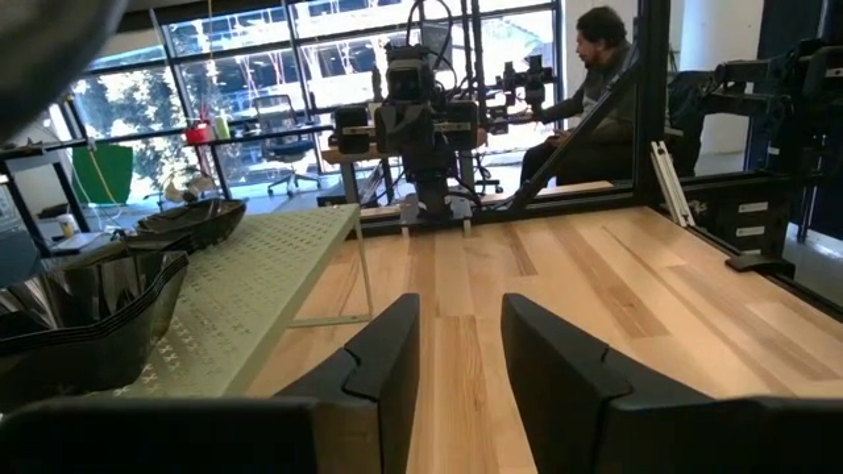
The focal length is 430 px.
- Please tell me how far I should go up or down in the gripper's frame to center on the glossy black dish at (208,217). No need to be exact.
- The gripper should go 2 in down.
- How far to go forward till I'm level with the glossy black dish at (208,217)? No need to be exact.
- I'd say 10 in.
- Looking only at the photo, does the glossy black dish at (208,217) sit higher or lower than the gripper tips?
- The glossy black dish at (208,217) is higher in the photo.
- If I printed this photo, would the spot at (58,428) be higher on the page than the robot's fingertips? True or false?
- False.
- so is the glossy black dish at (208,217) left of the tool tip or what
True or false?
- true
